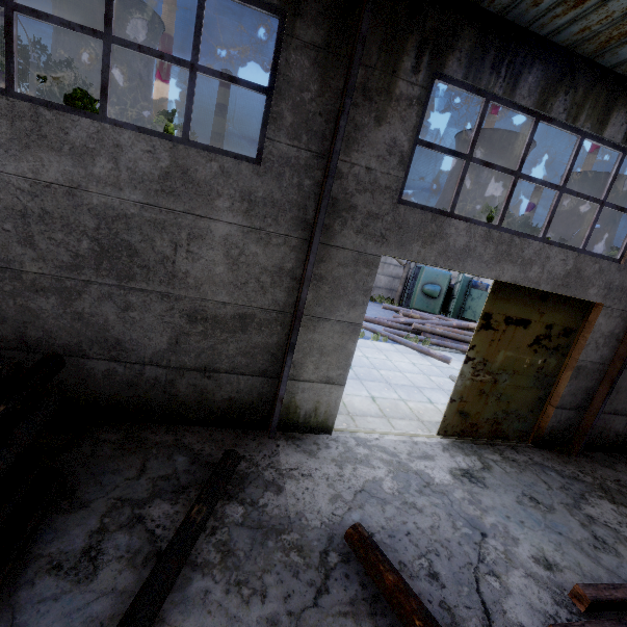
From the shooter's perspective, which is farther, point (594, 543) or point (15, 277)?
point (594, 543)

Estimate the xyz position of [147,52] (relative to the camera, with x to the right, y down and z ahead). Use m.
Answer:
(-2.28, -3.58, 4.55)

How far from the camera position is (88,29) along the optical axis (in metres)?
4.35

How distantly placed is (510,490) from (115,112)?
102m

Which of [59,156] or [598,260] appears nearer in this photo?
[59,156]

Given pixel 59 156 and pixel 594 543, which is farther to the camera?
pixel 594 543

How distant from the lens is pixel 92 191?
4842 millimetres

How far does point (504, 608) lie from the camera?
4318 millimetres

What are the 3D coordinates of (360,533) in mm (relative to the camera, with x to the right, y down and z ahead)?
(632, 2981, 4507)

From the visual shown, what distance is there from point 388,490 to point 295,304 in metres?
3.68

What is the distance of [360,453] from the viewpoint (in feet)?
21.9

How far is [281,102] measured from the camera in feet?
16.5

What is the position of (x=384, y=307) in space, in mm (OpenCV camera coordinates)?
(4044, -371, 19096)

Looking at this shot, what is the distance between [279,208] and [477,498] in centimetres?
636

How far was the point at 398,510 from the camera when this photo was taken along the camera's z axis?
5505 millimetres

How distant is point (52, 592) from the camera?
3370 millimetres

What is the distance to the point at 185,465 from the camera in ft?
17.6

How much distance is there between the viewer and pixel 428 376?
11985 millimetres

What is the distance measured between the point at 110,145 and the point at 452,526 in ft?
25.7

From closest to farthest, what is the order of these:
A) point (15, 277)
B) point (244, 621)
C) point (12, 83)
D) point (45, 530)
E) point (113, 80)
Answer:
point (244, 621) → point (45, 530) → point (12, 83) → point (15, 277) → point (113, 80)

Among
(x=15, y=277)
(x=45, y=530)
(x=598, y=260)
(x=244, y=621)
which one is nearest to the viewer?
(x=244, y=621)

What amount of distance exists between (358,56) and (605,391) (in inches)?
364

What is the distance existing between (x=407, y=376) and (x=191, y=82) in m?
10.0
